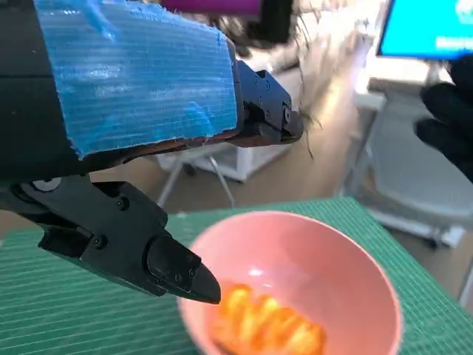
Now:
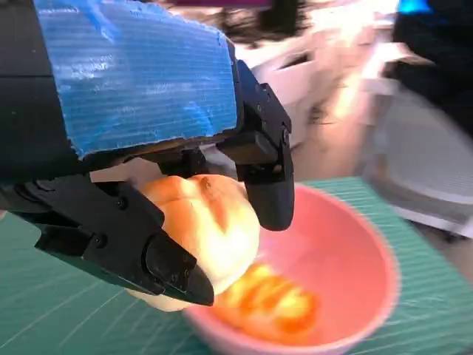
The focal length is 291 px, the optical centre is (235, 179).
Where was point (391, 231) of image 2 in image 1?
[385, 254]
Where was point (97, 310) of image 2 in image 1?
[106, 346]
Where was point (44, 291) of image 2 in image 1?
[51, 326]
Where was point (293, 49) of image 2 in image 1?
[281, 59]
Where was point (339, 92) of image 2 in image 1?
[325, 100]
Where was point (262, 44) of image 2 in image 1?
[251, 52]
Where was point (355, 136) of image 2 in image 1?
[340, 144]
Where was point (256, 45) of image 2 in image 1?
[244, 53]
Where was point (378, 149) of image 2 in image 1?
[365, 162]
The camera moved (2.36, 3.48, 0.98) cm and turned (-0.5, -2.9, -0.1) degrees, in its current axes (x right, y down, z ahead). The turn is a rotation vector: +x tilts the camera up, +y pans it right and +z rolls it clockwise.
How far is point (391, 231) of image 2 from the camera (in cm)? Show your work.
In image 1: (385, 254)
Lens distortion: small
Corrected for the turn = (385, 254) rotated by (0.5, 2.9, 0.1) degrees = (404, 254)
Parallax in y = 254 - 231 = 23 px
Pixels from centre = 254 - 179 = 75 px
Depth = (focal length * move down - pixels from centre * move ahead) / parallax = (291 * 3.48 - 75 * 0.98) / 23 = (1012.68 - 73.5) / 23 = 939.18 / 23 = 40.8 cm
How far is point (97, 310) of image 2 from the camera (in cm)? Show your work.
In image 1: (106, 346)
Lens distortion: small
Corrected for the turn = (106, 346) rotated by (0.5, 2.9, 0.1) degrees = (124, 339)
Parallax in y = 339 - 310 = 29 px
Pixels from centre = 339 - 179 = 160 px
Depth = (focal length * move down - pixels from centre * move ahead) / parallax = (291 * 3.48 - 160 * 0.98) / 29 = (1012.68 - 156.8) / 29 = 855.88 / 29 = 29.5 cm
